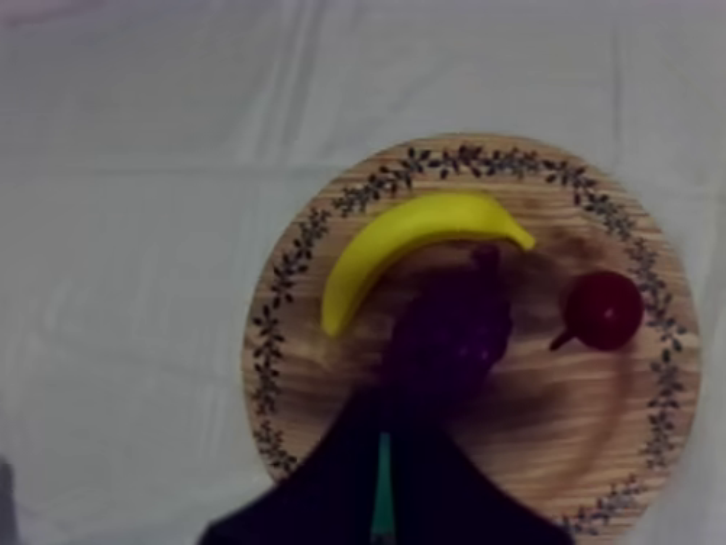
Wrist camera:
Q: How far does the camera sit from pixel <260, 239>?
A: 419 millimeters
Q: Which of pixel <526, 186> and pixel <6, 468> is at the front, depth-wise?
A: pixel <526, 186>
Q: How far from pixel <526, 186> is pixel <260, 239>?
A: 197 millimeters
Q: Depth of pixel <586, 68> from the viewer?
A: 376 millimeters
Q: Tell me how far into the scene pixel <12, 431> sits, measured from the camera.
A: 453 millimeters
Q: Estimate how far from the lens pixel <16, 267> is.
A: 490 millimeters
